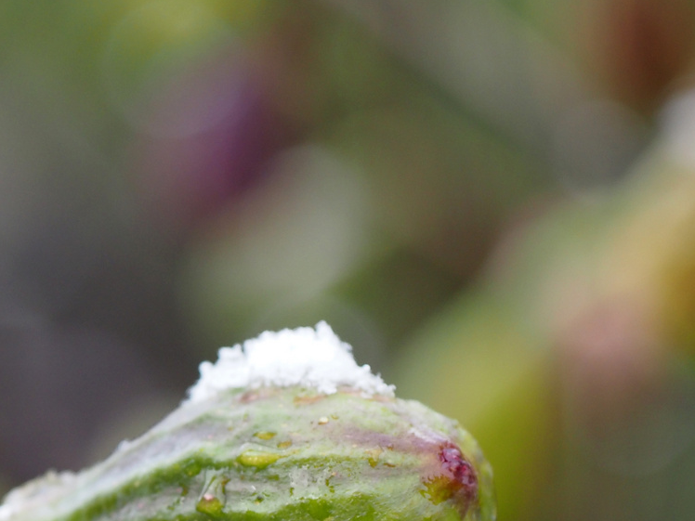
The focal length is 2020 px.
Give me the range from the camera to the white snow clump @ x=288, y=365.
Answer:
15.9 centimeters.
Is the spot at pixel x=310, y=390 nearer than 33 centimeters to the camera or not?
Answer:
Yes.
Depth estimate for the spot at pixel x=74, y=513, please.
Answer:
16.0 centimeters.
